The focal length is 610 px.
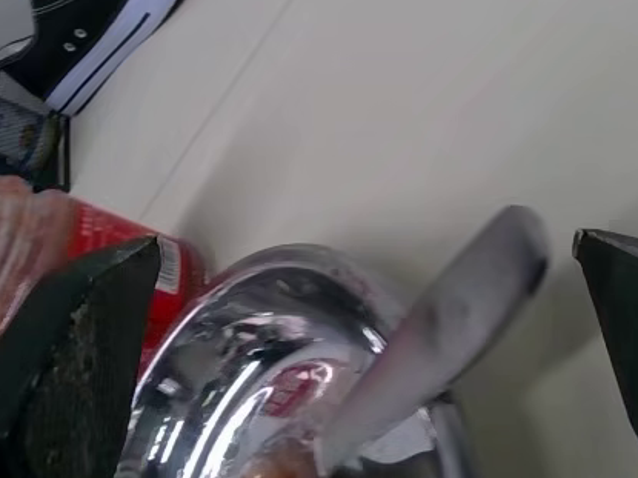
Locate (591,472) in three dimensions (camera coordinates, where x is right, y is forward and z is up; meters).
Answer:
(0.041, 0.094, -0.035)

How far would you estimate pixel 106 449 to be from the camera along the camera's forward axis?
0.077 metres

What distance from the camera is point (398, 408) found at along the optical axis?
0.106 m

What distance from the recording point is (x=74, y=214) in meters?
0.204

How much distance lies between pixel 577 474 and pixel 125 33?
42.7 centimetres

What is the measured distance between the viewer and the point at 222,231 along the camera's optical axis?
0.230m

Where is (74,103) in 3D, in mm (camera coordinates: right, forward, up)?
(-209, 508, 116)

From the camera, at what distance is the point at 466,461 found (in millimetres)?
101

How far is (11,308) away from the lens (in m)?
0.185

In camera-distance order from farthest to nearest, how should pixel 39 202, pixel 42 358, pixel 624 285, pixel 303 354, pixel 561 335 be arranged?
pixel 39 202 → pixel 303 354 → pixel 561 335 → pixel 624 285 → pixel 42 358

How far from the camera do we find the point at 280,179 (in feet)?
0.692

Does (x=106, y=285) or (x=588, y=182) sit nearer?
(x=106, y=285)

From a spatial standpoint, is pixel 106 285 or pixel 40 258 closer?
pixel 106 285

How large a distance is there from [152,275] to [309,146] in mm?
114

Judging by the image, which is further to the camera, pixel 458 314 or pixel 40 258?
pixel 40 258

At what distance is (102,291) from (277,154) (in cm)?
14.9

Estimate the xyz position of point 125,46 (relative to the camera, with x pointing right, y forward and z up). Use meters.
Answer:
(-0.147, 0.449, 0.146)

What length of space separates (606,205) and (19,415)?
0.099m

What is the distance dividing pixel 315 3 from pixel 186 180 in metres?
0.097

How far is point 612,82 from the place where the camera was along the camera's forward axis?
0.120 metres

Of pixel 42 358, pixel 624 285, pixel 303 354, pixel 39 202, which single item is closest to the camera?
pixel 42 358

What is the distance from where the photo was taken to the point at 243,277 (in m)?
0.165

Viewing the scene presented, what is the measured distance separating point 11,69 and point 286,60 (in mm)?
361
